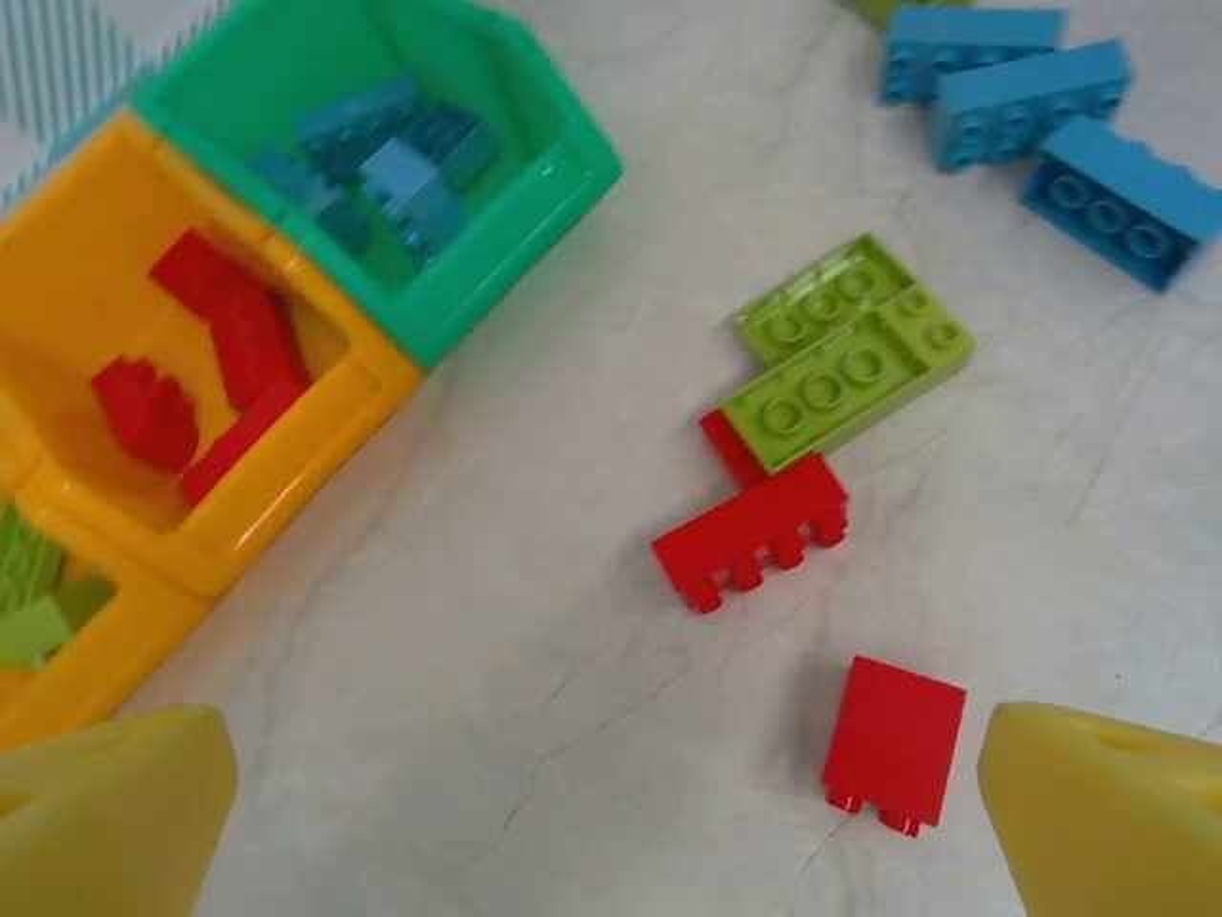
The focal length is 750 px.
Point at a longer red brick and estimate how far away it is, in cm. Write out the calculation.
Pixel: (755, 539)
Edge pixels: (670, 580), (842, 487)
Size in the image = sqrt((842 - 670)**2 + (580 - 487)**2) = 196 px
Physical size ~ 6.2 cm
Depth = focal length * physical size / size in the image = 750 * 6.2 / 196 = 23.7 cm
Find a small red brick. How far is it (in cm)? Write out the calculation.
Pixel: (894, 742)
Edge pixels: (877, 811), (913, 672)
Size in the image = sqrt((913 - 877)**2 + (811 - 672)**2) = 144 px
Physical size ~ 3.9 cm
Depth = focal length * physical size / size in the image = 750 * 3.9 / 144 = 20.3 cm
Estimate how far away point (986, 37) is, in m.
0.288
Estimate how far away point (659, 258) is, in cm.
32.5
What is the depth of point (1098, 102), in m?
0.273
